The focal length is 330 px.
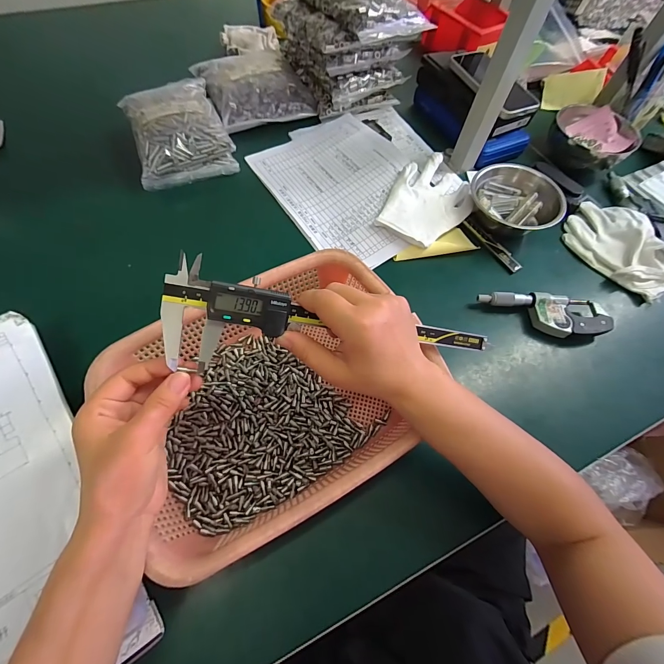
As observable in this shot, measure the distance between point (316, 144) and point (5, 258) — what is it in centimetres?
52.1

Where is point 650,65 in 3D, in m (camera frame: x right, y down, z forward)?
(0.525, -0.439, 0.540)

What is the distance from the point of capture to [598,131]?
0.589 metres

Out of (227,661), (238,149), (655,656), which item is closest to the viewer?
(655,656)

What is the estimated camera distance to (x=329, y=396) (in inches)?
14.11

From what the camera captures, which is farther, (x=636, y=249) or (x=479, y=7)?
(x=479, y=7)

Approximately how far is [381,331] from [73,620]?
0.255m

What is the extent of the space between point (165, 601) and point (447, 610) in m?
0.283

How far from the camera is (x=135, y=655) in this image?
0.259 meters

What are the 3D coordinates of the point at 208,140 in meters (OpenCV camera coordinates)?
(-0.186, -0.290, 0.495)

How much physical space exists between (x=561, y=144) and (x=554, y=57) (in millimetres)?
270

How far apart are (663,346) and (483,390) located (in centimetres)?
27.5

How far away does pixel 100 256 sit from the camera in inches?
22.95

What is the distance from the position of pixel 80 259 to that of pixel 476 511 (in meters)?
0.692

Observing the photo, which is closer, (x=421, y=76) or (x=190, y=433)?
(x=190, y=433)

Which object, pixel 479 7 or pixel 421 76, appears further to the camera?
pixel 479 7

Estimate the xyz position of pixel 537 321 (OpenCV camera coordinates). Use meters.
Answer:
(0.261, -0.013, 0.417)

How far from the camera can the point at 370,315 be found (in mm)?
224

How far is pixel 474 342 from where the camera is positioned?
31.4 centimetres

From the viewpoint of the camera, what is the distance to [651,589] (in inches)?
8.50

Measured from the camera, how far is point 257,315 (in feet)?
0.792

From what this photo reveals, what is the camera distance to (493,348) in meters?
0.405

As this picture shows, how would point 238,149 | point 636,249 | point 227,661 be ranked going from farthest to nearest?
1. point 238,149
2. point 636,249
3. point 227,661
